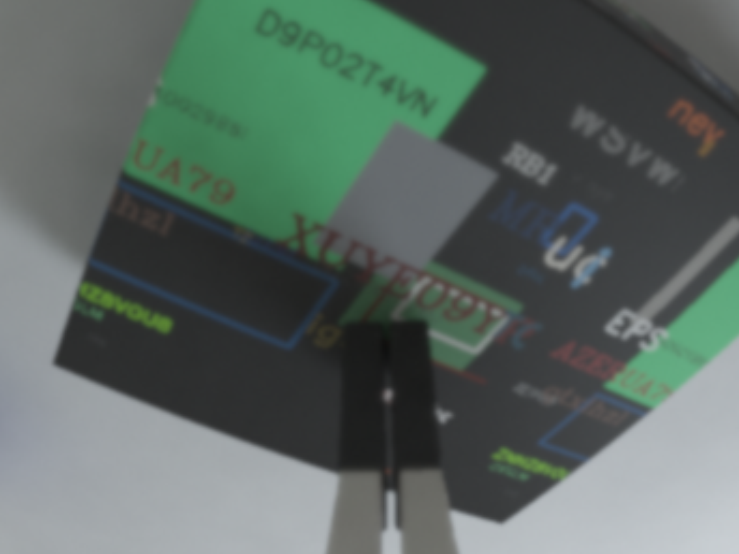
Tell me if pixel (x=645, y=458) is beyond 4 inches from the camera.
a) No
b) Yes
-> b
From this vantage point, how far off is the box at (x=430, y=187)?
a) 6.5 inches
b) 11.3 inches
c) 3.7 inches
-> c
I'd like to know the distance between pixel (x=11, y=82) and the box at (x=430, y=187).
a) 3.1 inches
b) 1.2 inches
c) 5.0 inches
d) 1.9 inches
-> a
